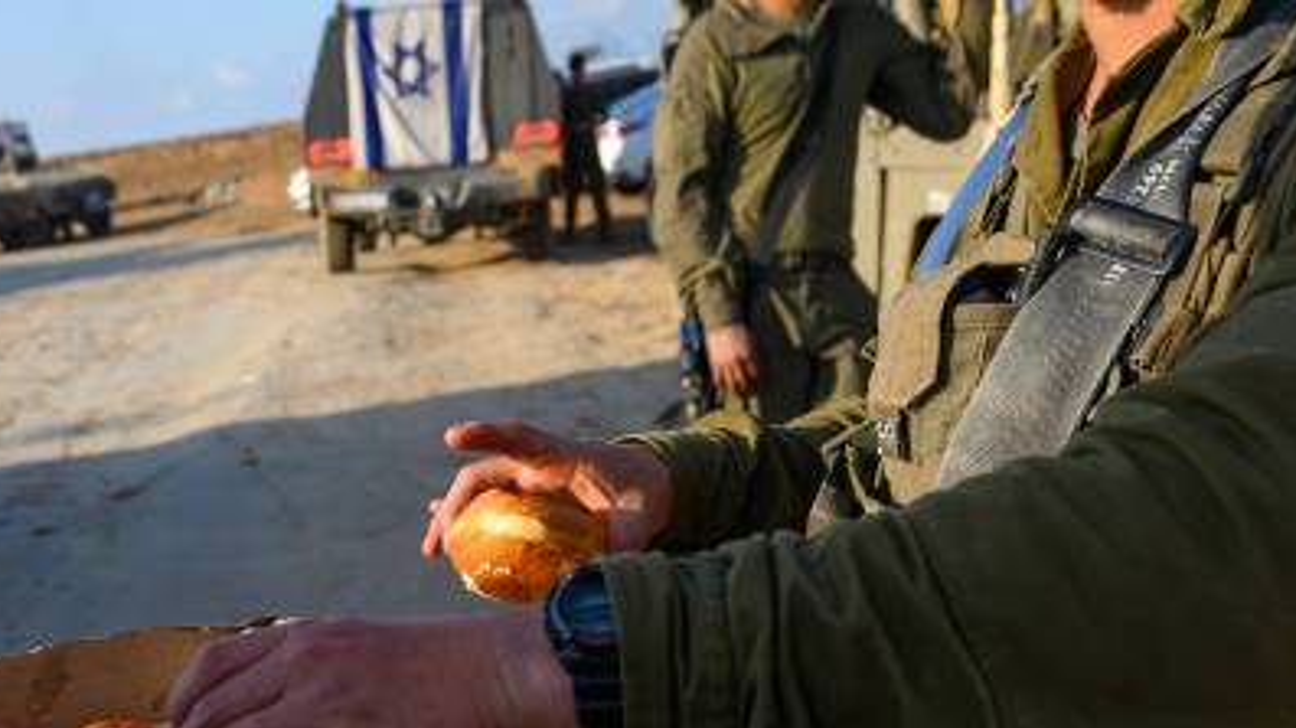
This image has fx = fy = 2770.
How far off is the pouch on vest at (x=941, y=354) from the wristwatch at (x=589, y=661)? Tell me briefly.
0.42 metres or so.
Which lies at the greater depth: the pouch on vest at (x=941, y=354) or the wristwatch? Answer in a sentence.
That would be the pouch on vest.
